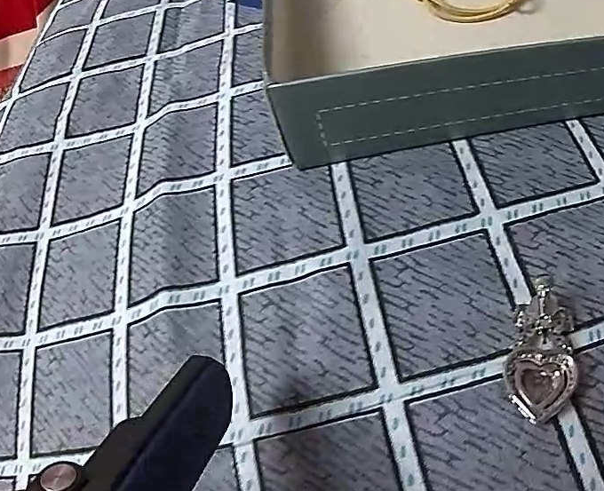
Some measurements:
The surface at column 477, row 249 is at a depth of 14.5cm.
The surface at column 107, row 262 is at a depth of 17.8cm.
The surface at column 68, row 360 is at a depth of 16.1cm.
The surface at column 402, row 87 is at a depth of 14.9cm.
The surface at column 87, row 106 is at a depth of 22.7cm.
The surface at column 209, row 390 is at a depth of 11.2cm.
